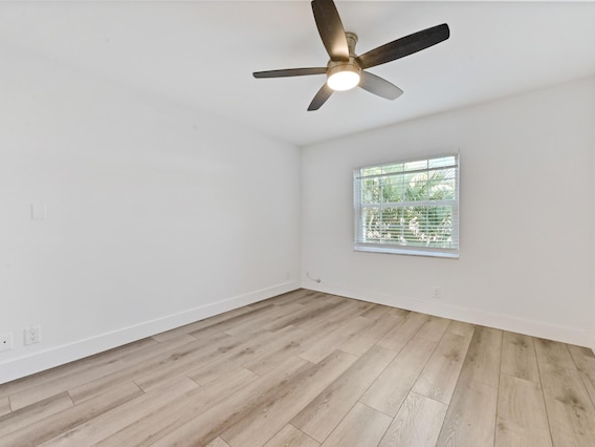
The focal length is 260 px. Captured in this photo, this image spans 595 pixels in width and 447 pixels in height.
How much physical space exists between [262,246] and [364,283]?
1.55 meters

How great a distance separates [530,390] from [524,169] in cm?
200

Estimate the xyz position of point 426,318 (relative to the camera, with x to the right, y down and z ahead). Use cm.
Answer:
(149, 110, 309)

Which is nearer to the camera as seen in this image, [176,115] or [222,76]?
[222,76]

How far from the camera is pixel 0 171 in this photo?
183 cm

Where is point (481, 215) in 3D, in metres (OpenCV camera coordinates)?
(1.99, -0.09, 2.93)

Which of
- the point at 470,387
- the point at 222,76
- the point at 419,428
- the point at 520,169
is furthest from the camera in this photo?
the point at 520,169

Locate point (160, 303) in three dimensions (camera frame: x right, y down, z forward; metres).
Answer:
(-1.42, 0.83, 2.69)

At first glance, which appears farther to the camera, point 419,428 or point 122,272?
point 122,272

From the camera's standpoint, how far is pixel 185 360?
216 centimetres

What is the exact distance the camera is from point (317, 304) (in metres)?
3.59

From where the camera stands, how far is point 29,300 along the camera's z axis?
6.36 feet

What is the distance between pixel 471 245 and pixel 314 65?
97.9 inches

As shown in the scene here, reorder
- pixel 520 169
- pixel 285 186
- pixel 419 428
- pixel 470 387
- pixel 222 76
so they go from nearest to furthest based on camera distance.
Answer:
pixel 419 428 < pixel 470 387 < pixel 222 76 < pixel 520 169 < pixel 285 186

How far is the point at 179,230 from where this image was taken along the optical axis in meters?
2.86

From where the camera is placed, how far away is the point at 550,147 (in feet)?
8.47

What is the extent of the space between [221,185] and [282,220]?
121cm

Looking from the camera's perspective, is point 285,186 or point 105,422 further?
point 285,186

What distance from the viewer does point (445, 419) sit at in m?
1.55

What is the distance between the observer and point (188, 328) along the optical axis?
109 inches

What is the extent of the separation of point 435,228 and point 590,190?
51.2 inches

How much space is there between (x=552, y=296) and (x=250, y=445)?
9.69 feet

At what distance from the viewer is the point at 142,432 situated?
4.63 ft
